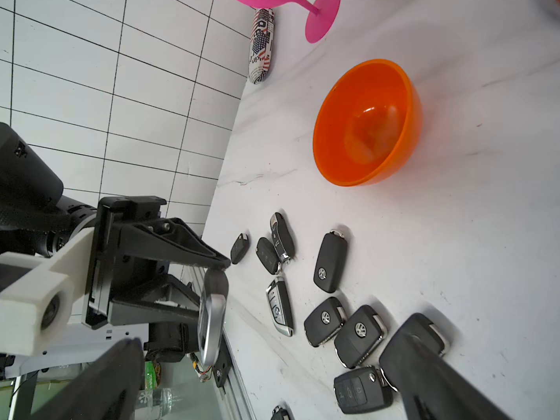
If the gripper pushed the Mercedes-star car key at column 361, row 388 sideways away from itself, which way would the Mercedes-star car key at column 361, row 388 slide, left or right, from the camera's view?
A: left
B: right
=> B
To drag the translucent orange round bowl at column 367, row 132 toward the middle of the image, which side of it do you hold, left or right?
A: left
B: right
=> A
